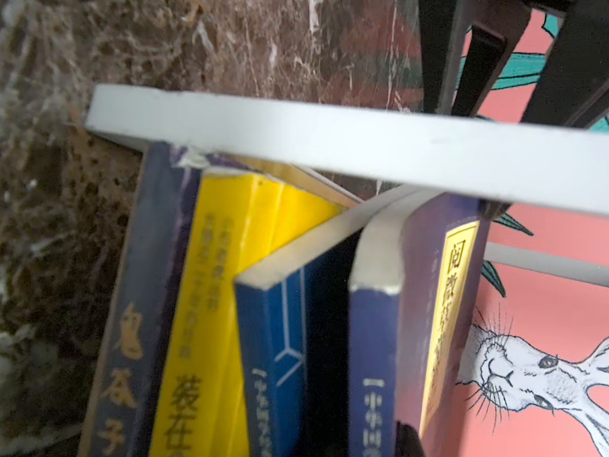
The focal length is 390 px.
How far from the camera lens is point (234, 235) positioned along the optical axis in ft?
0.259

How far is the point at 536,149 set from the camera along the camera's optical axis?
56mm

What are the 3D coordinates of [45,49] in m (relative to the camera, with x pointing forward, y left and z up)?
(0.105, 0.061, 0.041)

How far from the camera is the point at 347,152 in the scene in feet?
0.235

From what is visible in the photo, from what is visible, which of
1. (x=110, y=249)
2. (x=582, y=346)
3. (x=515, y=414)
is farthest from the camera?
(x=515, y=414)

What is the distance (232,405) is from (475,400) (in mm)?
354

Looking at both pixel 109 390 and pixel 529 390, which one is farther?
pixel 529 390

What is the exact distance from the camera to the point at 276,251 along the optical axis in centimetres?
8.2

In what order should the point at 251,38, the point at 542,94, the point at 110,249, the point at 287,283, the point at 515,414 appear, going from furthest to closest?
the point at 515,414
the point at 251,38
the point at 110,249
the point at 542,94
the point at 287,283

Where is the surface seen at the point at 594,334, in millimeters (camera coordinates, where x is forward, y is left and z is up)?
(315, -265, -91)

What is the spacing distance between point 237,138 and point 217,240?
0.021 metres

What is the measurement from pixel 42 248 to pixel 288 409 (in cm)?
7.8

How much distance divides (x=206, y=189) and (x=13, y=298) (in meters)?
0.062

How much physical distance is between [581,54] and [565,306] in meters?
0.310

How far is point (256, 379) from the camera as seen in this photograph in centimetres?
7.6

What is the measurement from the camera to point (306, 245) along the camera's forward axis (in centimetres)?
8.3

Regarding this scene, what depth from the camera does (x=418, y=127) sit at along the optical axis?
0.215 ft

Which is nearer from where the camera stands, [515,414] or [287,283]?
[287,283]

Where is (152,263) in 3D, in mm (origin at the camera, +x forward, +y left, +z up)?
(85, 30, -7)

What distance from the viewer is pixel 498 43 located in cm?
15.1

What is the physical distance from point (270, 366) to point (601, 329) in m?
0.371

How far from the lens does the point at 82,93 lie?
0.114m

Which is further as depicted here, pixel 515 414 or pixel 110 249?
pixel 515 414
